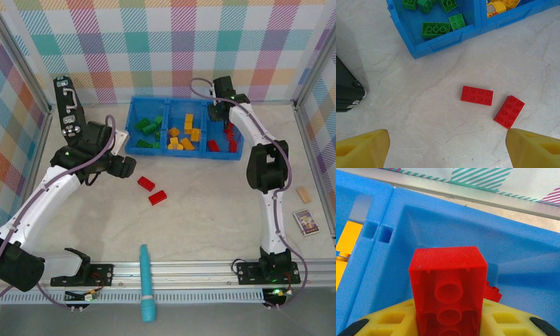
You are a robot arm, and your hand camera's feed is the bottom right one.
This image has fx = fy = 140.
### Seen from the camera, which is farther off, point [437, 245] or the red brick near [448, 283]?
point [437, 245]

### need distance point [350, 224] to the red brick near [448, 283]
16.6 cm

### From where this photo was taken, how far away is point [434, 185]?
24.8 cm

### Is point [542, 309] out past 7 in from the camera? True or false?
false

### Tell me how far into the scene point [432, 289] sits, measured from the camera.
6.0 cm

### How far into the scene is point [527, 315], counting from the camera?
6.4 cm

